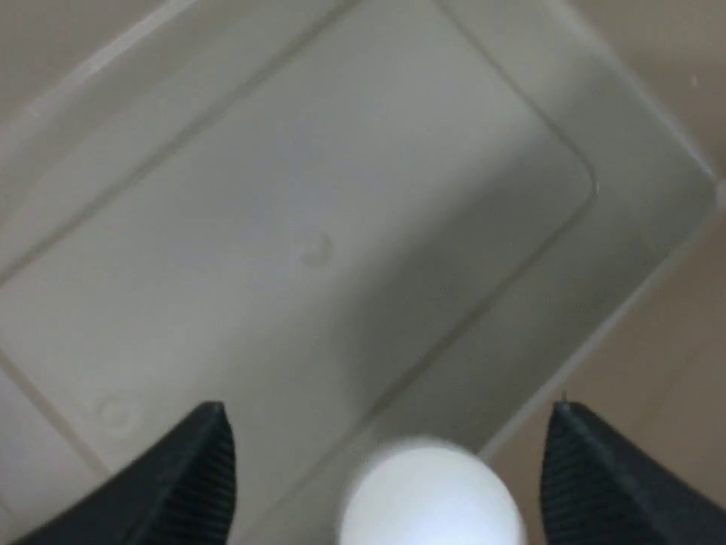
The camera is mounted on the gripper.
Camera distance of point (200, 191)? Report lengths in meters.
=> Its depth is about 0.207 m.
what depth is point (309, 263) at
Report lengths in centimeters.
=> Looks like 20.7 cm.
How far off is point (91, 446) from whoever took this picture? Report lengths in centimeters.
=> The depth is 19.0 cm.
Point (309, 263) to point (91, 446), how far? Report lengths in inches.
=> Estimated: 3.1 in.
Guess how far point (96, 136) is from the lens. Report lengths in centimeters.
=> I'd estimate 20.6 cm.
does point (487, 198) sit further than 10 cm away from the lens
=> Yes.
